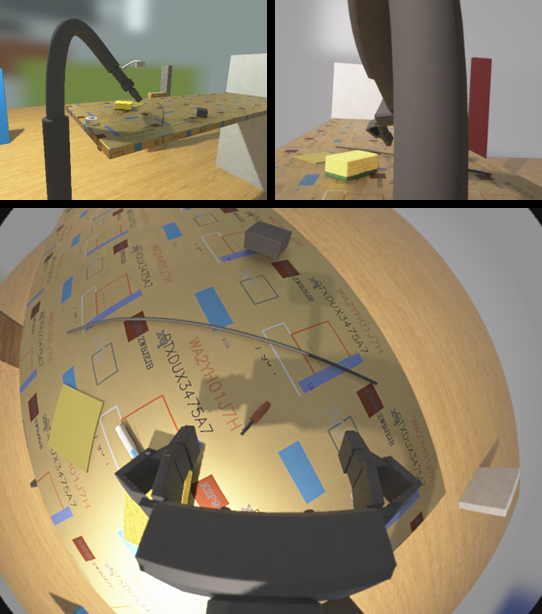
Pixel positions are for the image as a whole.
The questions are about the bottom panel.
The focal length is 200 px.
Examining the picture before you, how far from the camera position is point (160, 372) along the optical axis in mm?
200

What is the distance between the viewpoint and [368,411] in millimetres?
235

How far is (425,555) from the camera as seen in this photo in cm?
116.5

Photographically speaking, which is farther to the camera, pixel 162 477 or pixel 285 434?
pixel 285 434

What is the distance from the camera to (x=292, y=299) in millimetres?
239

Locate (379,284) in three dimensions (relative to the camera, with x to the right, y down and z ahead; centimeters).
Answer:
(99.7, -116.9, 144.6)

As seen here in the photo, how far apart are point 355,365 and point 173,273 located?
0.28m

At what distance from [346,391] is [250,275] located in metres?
0.20

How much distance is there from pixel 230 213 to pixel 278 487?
471 mm

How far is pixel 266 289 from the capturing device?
0.774ft

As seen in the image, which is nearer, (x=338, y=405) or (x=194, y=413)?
(x=194, y=413)

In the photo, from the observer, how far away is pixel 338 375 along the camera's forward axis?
0.767ft

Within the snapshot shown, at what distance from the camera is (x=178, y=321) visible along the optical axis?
20.7cm

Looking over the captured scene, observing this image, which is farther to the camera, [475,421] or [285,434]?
[475,421]

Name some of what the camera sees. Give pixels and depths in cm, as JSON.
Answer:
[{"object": "plug", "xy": [256, 416], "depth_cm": 20.2}, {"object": "block", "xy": [267, 239], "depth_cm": 21.6}, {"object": "tile", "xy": [74, 426], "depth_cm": 16.8}, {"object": "battery", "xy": [127, 441], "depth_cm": 17.5}]

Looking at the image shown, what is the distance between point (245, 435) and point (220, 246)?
28.6 centimetres

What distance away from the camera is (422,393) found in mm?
1340

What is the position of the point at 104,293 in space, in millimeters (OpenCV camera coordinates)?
(-250, -176, 197)
